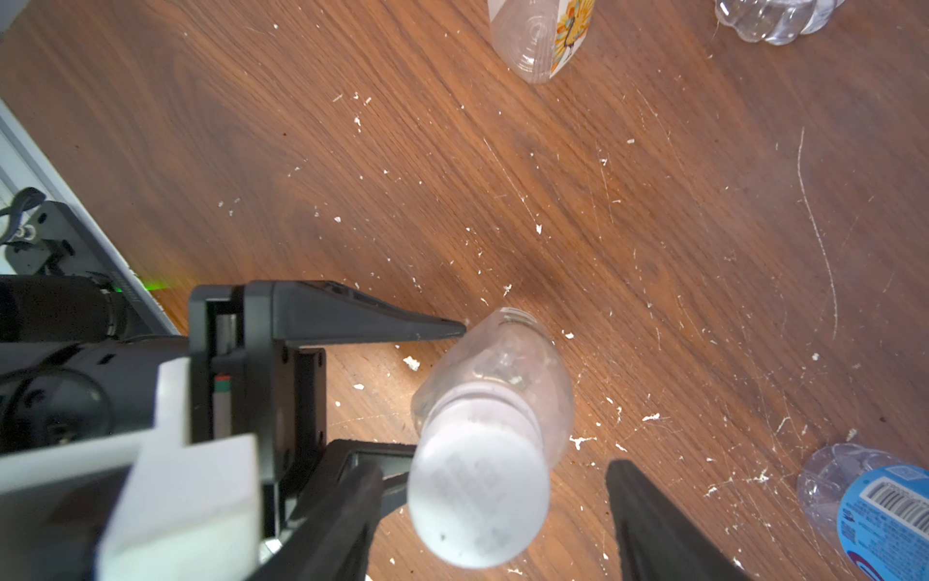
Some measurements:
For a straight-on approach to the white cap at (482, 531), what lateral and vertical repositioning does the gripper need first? Just 0.0 cm left and 0.2 cm down.
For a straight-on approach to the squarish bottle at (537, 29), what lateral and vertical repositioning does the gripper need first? Just 3.3 cm right and 13.6 cm up.
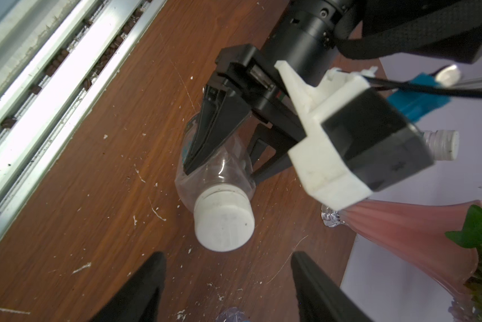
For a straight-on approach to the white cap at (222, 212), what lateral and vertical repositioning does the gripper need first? Just 0.0 cm left and 0.3 cm up.
